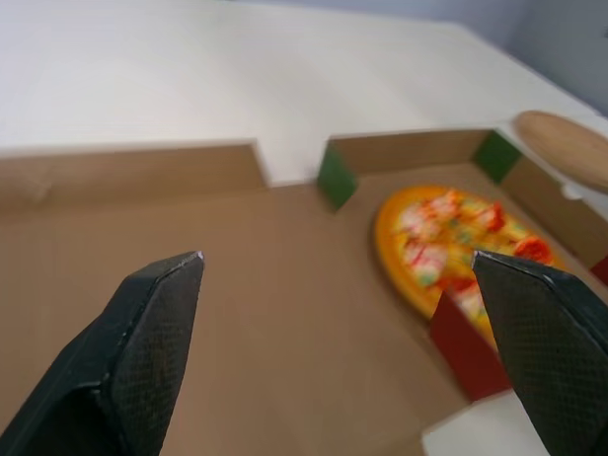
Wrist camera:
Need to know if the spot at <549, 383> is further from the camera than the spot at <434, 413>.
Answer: No
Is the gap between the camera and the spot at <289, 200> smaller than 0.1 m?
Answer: No
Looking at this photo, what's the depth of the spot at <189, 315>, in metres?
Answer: 0.090 m
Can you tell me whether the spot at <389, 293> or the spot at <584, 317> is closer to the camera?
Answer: The spot at <584, 317>
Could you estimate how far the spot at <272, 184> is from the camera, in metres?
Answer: 0.323 m
